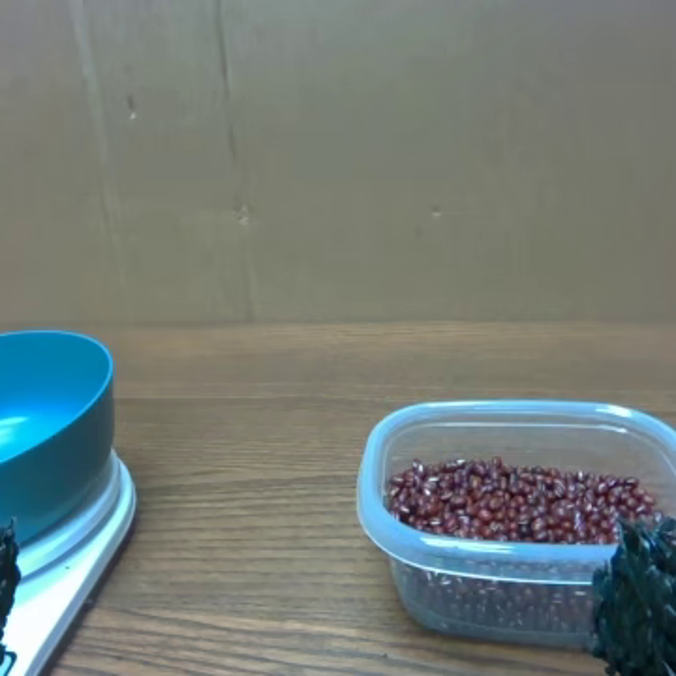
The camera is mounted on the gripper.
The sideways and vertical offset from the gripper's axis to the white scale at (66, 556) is 13.7cm left and 17.3cm down.
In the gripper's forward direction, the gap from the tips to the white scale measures 17.5cm.
